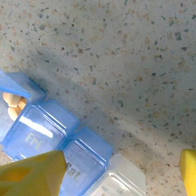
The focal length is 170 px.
shift to point the jaws at the pill box at x=51, y=133: Left: 1.6 in, up: 0.5 in
the pill box at x=51, y=133 along-axis offset from the jaw tips: 0.3 in
